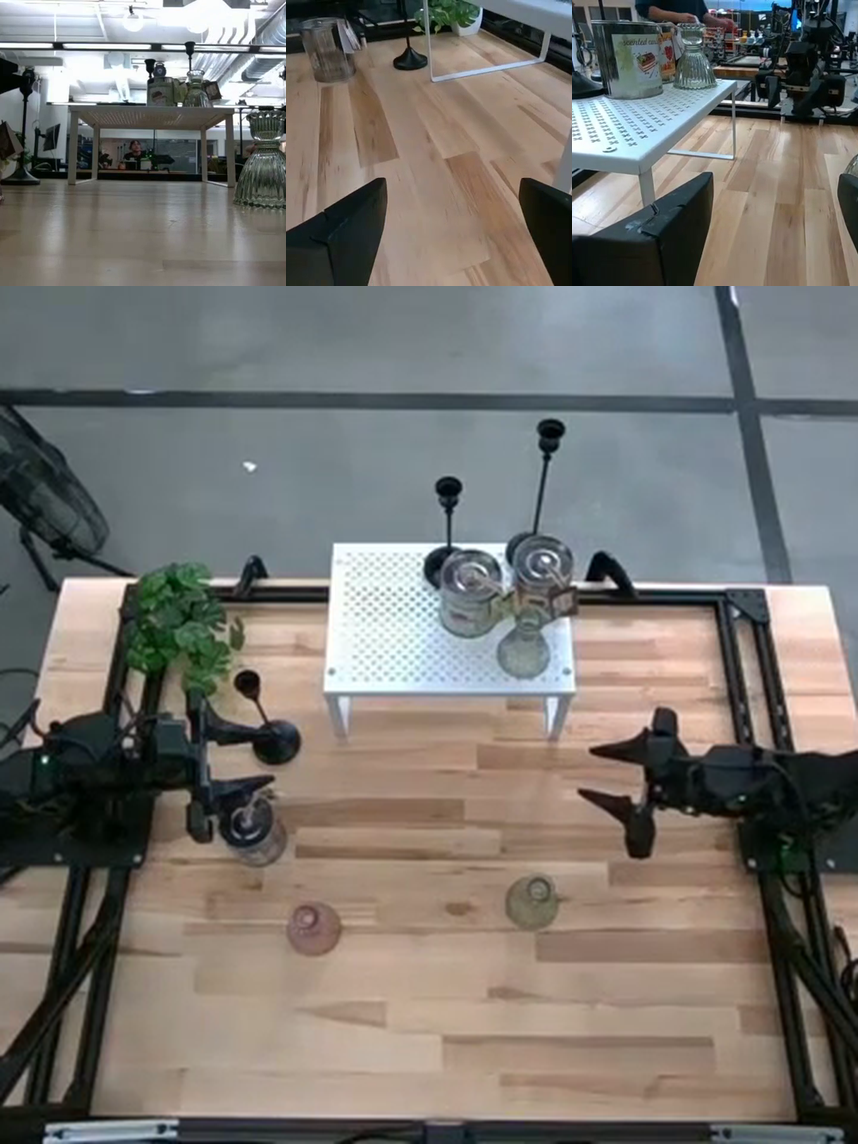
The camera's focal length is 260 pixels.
The picture puts the table near 677,105 at a depth of 32.0 centimeters.
The surface at 743,148 is more remote from the camera than the surface at 693,62 by 14.9 centimeters.
The surface at 690,263 appears at a camera distance of 8.2 centimeters.
